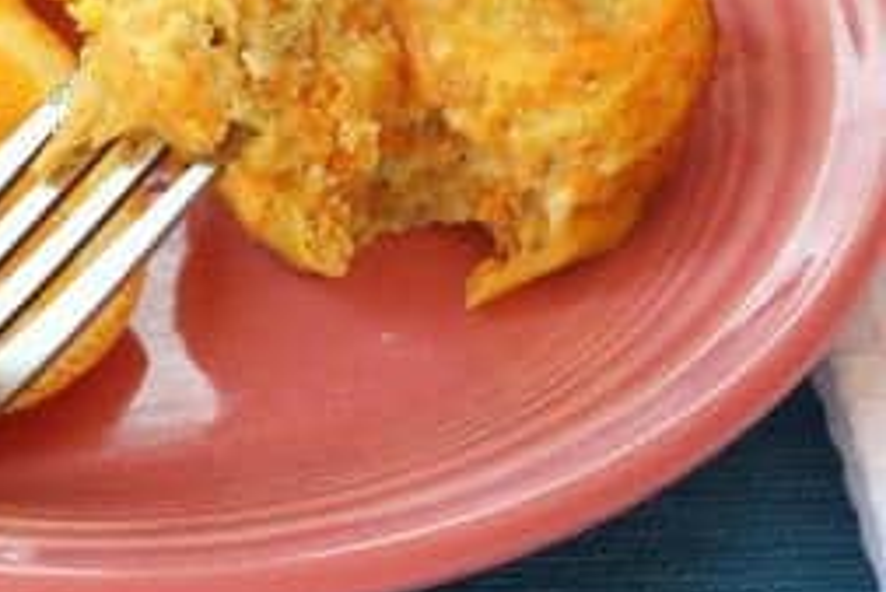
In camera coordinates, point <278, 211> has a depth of sixty-nine centimetres.
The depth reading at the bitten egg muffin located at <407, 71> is sixty-nine centimetres.
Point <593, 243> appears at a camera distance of sixty-nine centimetres.
